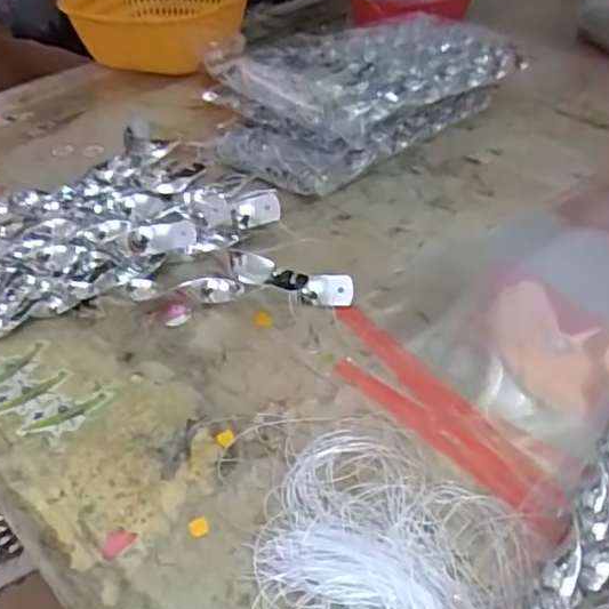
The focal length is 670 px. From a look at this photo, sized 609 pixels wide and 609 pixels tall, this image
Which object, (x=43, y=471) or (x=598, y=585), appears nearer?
(x=598, y=585)

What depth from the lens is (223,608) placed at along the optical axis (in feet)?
1.157

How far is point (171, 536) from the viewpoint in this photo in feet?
1.264

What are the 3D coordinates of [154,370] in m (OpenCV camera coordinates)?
(-0.109, 0.048, 0.484)

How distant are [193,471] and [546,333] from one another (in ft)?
0.900

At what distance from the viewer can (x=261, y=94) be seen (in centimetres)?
67.0

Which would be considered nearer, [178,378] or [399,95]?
[178,378]

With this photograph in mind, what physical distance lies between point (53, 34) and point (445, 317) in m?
1.332

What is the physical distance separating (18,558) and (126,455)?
1.471 feet

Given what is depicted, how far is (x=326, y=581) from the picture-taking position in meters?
0.354

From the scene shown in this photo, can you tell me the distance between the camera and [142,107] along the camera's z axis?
33.50 inches

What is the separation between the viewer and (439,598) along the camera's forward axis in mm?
345

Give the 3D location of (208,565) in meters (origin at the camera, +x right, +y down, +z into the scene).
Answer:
(-0.053, 0.145, 0.371)

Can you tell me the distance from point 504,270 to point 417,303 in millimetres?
80

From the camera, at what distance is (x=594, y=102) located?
0.806 metres

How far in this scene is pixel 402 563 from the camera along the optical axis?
35.9cm

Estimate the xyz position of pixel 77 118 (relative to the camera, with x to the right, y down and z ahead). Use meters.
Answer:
(-0.287, -0.235, 0.832)

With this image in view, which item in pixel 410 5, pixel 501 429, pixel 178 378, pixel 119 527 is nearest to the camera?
pixel 119 527

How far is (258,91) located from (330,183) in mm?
132

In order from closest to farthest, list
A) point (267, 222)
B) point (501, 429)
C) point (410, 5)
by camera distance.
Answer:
1. point (501, 429)
2. point (267, 222)
3. point (410, 5)

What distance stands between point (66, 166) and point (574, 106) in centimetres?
60.1

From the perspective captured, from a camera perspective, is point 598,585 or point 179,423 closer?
point 598,585

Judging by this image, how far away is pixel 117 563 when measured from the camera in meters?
0.374
